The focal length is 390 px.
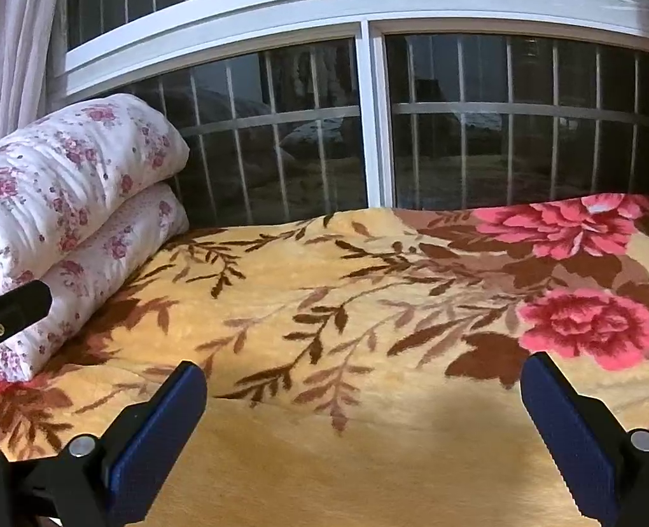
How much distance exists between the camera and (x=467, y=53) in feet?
2.350

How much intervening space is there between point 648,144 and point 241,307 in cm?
96.5

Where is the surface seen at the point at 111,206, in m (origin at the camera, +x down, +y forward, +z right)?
(-0.095, 0.603, -0.373)

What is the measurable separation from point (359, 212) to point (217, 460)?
566mm

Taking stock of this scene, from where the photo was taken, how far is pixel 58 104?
819mm

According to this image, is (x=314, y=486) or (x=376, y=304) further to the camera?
(x=376, y=304)

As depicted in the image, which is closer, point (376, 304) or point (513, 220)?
point (376, 304)

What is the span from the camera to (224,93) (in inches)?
35.20

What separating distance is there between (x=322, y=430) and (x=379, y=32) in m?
0.659

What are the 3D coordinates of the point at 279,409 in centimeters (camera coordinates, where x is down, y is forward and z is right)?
(14.8, 37.8, -4.8)

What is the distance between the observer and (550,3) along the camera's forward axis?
1.605 feet

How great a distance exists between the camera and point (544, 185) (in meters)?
0.800

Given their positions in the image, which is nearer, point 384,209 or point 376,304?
point 376,304

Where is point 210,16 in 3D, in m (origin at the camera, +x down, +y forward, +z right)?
(-0.487, 0.646, -0.240)

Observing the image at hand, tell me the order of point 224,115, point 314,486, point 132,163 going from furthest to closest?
point 224,115 > point 132,163 > point 314,486

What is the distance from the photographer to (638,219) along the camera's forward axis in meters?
0.598

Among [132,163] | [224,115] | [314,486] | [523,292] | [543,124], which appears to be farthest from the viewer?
[224,115]

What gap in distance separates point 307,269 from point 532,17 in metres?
0.603

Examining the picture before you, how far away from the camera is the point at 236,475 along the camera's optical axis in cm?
29.1

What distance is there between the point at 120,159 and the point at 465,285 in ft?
2.049

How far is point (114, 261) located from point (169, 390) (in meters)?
0.614

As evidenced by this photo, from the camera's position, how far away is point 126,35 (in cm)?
69.3

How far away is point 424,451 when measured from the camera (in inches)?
11.68
